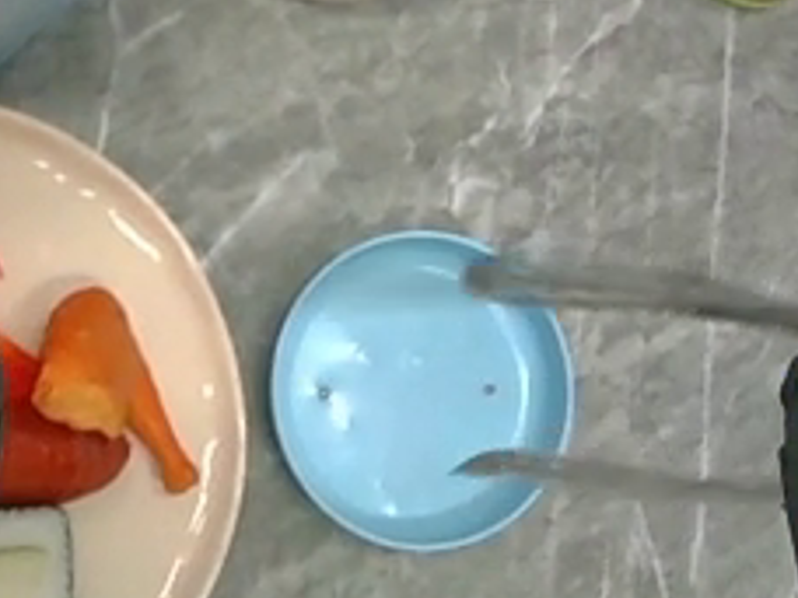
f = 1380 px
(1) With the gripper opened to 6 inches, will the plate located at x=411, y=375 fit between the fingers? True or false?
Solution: True.
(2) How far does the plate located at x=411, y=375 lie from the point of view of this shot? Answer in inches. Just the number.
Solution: 20.0
